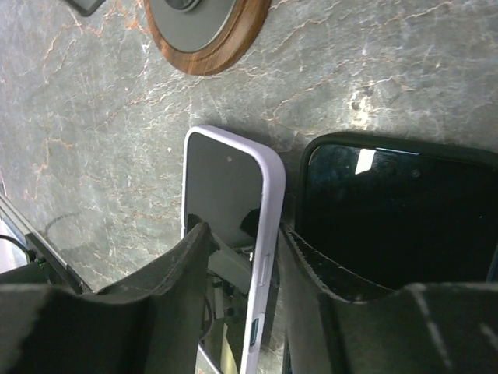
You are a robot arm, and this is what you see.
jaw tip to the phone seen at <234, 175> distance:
1 inch
